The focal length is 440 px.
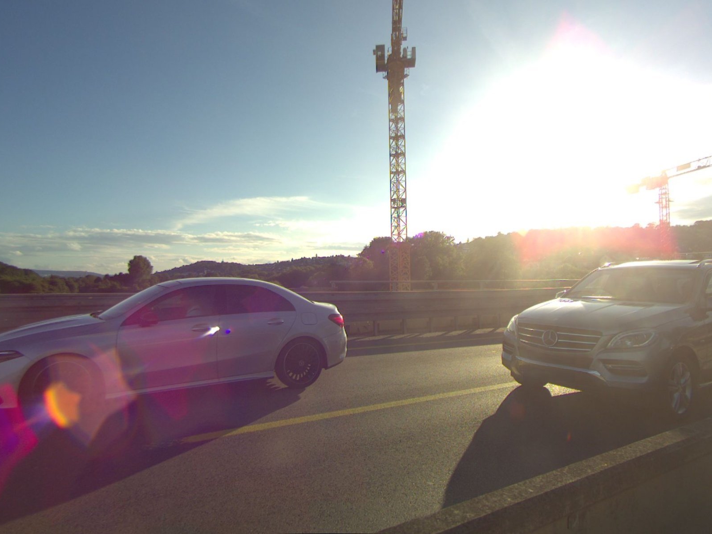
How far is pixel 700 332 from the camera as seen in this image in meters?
5.25

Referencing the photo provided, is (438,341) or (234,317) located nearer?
(234,317)

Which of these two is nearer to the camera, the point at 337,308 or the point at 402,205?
the point at 337,308

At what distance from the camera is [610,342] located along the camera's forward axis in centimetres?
557

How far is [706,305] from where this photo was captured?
5.60 meters

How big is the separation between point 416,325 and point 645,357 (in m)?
8.48

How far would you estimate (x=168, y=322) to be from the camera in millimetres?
4950

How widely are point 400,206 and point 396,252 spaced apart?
6453 mm

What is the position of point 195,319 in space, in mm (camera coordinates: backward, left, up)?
(-5089, 1899, -601)

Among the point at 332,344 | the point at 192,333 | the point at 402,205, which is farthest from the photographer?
the point at 402,205

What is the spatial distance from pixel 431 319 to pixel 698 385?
8.98m

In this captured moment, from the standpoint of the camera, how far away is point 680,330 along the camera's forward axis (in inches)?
207

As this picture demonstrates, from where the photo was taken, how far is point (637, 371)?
17.9ft

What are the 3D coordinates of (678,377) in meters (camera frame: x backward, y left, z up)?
(-5.13, -3.64, -1.20)

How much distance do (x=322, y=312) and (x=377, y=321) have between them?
3.10ft

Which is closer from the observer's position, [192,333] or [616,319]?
[192,333]

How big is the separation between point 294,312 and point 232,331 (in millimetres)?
906

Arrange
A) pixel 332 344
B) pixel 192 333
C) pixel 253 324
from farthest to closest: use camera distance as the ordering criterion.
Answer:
1. pixel 332 344
2. pixel 253 324
3. pixel 192 333

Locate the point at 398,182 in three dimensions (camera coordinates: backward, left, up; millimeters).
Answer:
(-64976, -6114, 11915)

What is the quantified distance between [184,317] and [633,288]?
7.23 m

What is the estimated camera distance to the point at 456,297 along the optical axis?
1340cm

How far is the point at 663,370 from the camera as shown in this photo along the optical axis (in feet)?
17.0

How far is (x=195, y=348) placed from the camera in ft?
16.7
